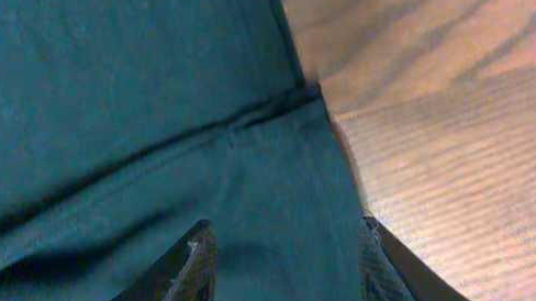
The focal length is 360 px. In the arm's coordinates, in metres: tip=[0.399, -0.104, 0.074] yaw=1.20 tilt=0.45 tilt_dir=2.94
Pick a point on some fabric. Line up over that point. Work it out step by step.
Fabric: pixel (132, 123)
Where the gripper would land: (298, 189)
Error right in the image ≈ -0.087 m
Error up in the image ≈ 0.031 m
Image right, in the arm's axes = (cos(yaw), sin(yaw)) = (cos(1.20), sin(1.20)) = (0.362, 0.932)
Image up, in the arm's axes = (-sin(yaw), cos(yaw)) = (-0.932, 0.362)
Move = error right × image right + error up × image up = -0.087 × (0.362, 0.932) + 0.031 × (-0.932, 0.362) = (-0.060, -0.070) m
New position = tip + move = (0.399, -0.104) + (-0.060, -0.070) = (0.339, -0.174) m
Distance to move = √((-0.060)² + (-0.070)²) = 0.092 m
Lined up before the move (within 0.02 m)? 0.092 ≥ 0.02, so no
